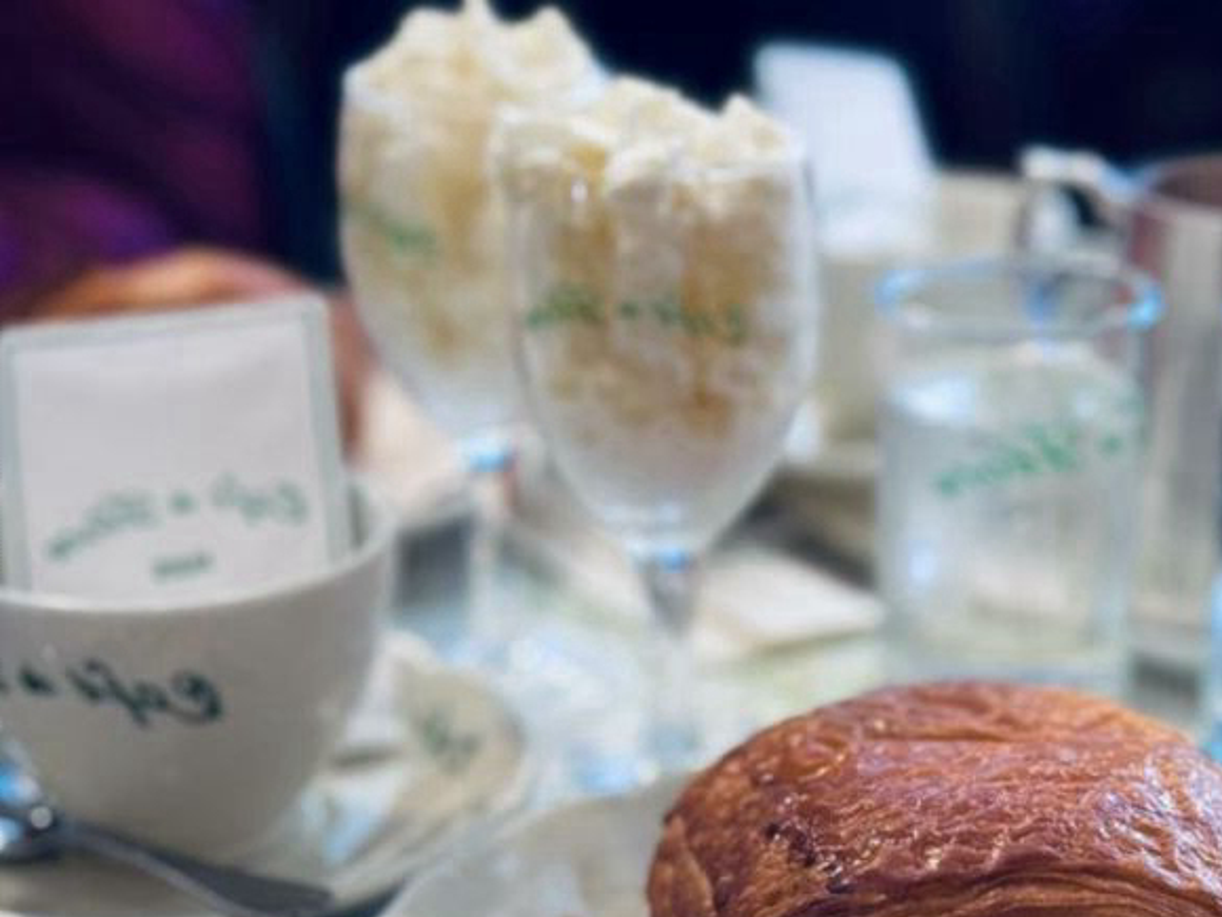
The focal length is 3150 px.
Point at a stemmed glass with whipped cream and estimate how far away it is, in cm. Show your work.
Position in the image: (658, 325)
Opposite edges: (645, 85), (690, 762)
Size in the image = √((690 - 645)² + (762 - 85)²) = 678 px
Actual size ≈ 13.8 cm
Depth = focal length · actual size / size in the image = 3150 · 13.8 / 678 = 64.1 cm
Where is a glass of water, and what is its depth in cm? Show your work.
Position in the image: (1010, 466)
Opposite edges: (1006, 677), (1018, 256)
Size in the image = √((1018 - 1006)² + (677 - 256)²) = 421 px
Actual size ≈ 9.8 cm
Depth = focal length · actual size / size in the image = 3150 · 9.8 / 421 = 73.3 cm
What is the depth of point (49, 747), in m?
0.65
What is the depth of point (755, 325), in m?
0.64
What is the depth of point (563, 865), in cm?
62.4
